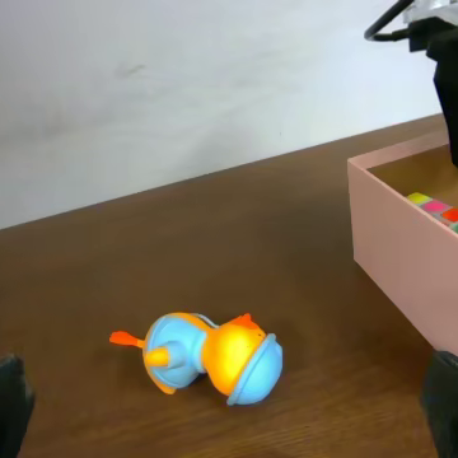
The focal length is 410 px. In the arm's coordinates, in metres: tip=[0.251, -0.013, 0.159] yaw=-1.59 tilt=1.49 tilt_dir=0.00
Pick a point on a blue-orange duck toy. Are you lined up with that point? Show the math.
Blue-orange duck toy: pixel (209, 356)
Where the gripper would land if lowered vertically: below the image
Gap right in the image ≈ -0.041 m
Gap up in the image ≈ 0.124 m
Image right, in the arm's axes = (cos(yaw), sin(yaw)) = (cos(-1.59), sin(-1.59)) = (-0.019, -1.000)
Image up, in the arm's axes = (-sin(yaw), cos(yaw)) = (1.000, -0.019)
Move = gap right * image right + gap up * image up = -0.041 * (-0.019, -1.000) + 0.124 * (1.000, -0.019) = (0.125, 0.039) m
Goal = tip + move = (0.251, -0.013) + (0.125, 0.039) = (0.376, 0.026) m
Distance to move = sqrt(0.125^2 + 0.039^2) = 0.131 m
Lined up (within 0.02 m)? 0.131 >= 0.02, so no
